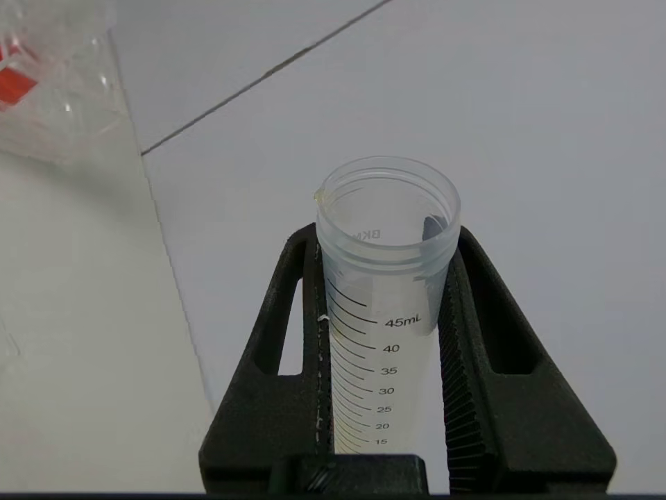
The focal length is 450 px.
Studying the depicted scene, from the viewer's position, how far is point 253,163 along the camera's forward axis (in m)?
0.403

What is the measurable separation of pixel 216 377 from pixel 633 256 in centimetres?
33.2

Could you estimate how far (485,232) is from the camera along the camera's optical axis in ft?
1.057

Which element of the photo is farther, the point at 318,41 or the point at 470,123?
the point at 318,41

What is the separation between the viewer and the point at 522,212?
0.315 meters

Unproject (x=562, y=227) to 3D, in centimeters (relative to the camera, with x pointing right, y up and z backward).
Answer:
(15.7, 1.5, -30.4)

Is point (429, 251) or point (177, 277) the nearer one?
point (429, 251)

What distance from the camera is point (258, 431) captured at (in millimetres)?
101

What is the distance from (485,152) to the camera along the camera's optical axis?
329mm

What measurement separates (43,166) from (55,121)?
3.9 cm

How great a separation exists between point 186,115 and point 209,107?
27 mm

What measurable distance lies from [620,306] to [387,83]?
0.234 m

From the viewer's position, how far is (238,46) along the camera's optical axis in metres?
0.421

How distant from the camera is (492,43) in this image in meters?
0.335

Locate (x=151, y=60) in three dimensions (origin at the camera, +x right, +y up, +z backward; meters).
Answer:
(-0.184, 0.192, -0.463)

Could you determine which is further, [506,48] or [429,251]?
[506,48]

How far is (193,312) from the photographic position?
1.352ft

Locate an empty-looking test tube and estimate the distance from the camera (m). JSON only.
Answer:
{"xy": [385, 292], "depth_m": 0.146}
